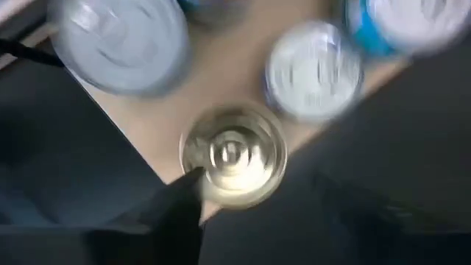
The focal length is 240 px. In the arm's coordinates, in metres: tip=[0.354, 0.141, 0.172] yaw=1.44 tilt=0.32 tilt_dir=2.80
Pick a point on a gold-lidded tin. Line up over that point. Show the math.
Gold-lidded tin: pixel (235, 154)
Where the gripper would land: (244, 155)
Gap right in the picture ~ -0.007 m
Gap up in the picture ~ 0.001 m
Picture right, in the arm's axes = (cos(yaw), sin(yaw)) = (cos(1.44), sin(1.44)) = (0.130, 0.991)
Picture up, in the arm's axes = (-sin(yaw), cos(yaw)) = (-0.991, 0.130)
Move = gap right * picture right + gap up * picture up = -0.007 * (0.130, 0.991) + 0.001 * (-0.991, 0.130) = (-0.002, -0.007) m
New position = tip + move = (0.354, 0.141) + (-0.002, -0.007) = (0.352, 0.134) m
Distance to move = sqrt((-0.002)**2 + (-0.007)**2) = 0.007 m
Already lined up (within 0.02 m)? 0.007 < 0.02, so yes
